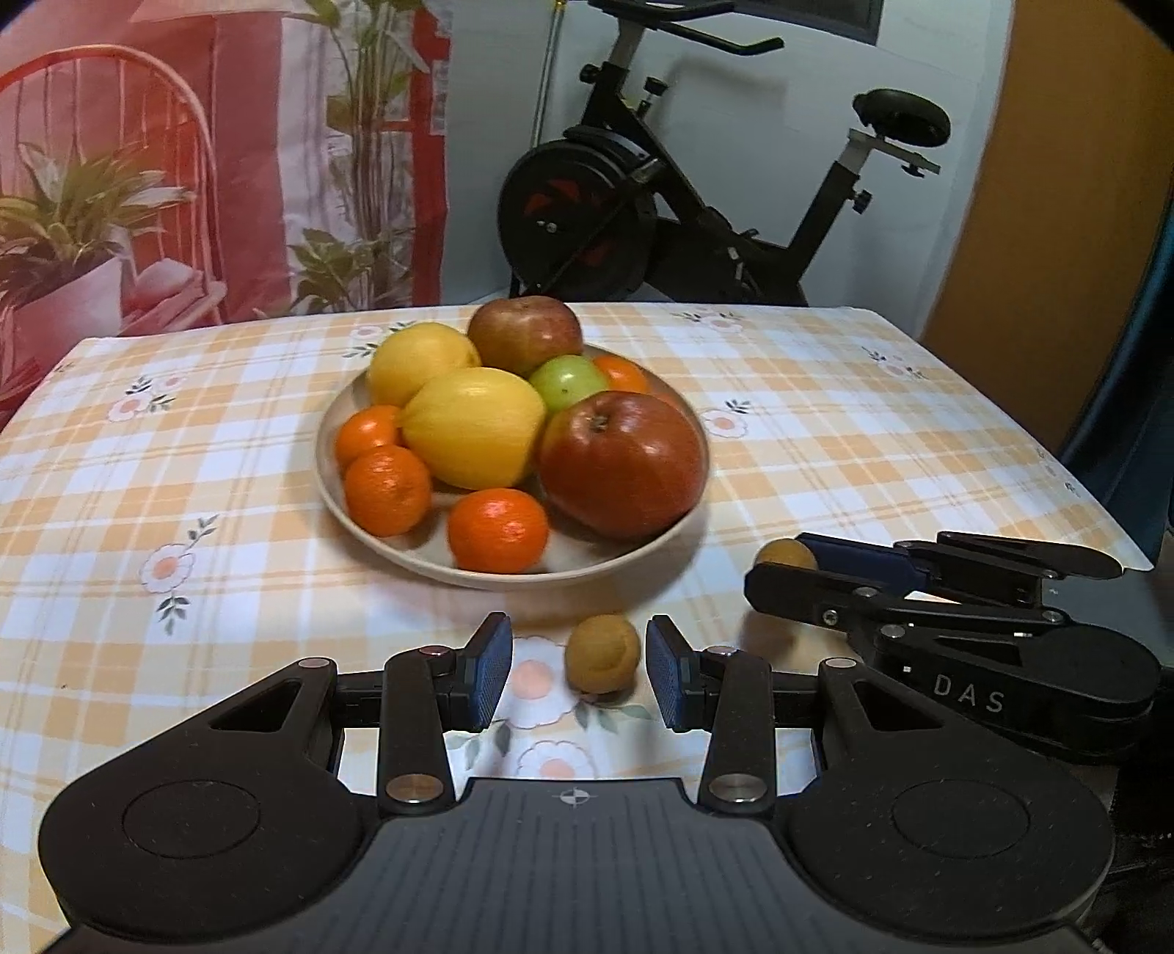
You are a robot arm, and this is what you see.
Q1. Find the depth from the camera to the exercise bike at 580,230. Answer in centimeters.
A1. 127

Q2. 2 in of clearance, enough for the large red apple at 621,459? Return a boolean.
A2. False

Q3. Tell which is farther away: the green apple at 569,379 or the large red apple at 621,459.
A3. green apple

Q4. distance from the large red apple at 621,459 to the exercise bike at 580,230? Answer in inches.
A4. 49

